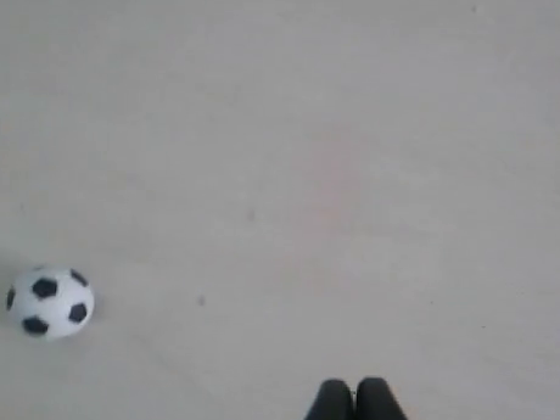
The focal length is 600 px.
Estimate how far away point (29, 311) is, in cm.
26.1
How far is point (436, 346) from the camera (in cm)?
29.1
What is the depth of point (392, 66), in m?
0.348
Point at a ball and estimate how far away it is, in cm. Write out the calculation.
Location: (50, 300)
Endpoints: (50, 268), (50, 340)
Apparent size = 340 - 268 = 72 px
Real size ≈ 3.2 cm
Distance from the camera = focal length · real size / apparent size = 600 · 3.2 / 72 = 26.7 cm
